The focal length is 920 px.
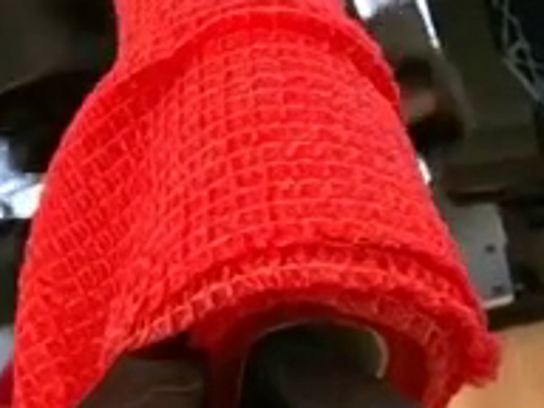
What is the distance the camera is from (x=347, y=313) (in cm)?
9.4

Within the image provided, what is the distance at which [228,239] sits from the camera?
0.309ft

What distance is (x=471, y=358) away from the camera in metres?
0.102

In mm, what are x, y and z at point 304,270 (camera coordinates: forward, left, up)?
(91, -3, -6)

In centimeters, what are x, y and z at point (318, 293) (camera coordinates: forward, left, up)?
(9.1, -0.4, -0.9)

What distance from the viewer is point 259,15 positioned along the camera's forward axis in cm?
12.3

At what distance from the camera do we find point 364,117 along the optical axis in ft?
0.375

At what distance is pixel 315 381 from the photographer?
0.273ft

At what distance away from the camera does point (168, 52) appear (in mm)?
121

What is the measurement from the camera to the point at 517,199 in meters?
0.645

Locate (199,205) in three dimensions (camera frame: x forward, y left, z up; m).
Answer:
(0.100, 0.008, 0.000)

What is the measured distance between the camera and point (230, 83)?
0.377 feet
